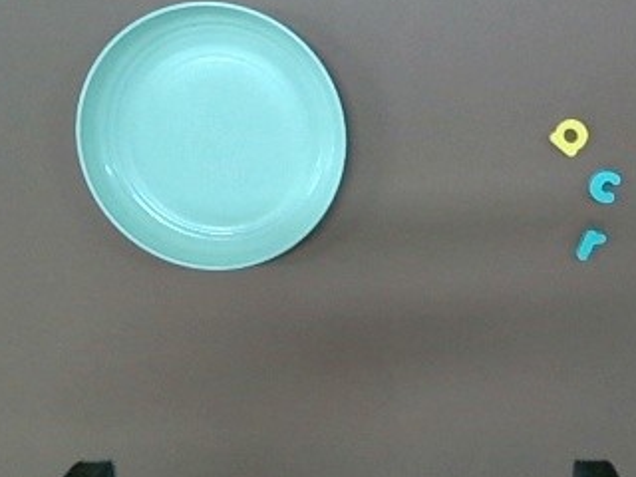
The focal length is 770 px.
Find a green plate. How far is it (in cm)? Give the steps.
Pixel: (211, 122)
Opposite edges: (210, 2), (210, 269)
Size in the image = 269 - 2 = 267 px
Actual size ≈ 19.7 cm
Depth = focal length · actual size / size in the image = 770 · 19.7 / 267 = 56.8 cm
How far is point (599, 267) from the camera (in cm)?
60.7
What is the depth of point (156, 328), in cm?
61.8
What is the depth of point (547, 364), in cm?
62.3
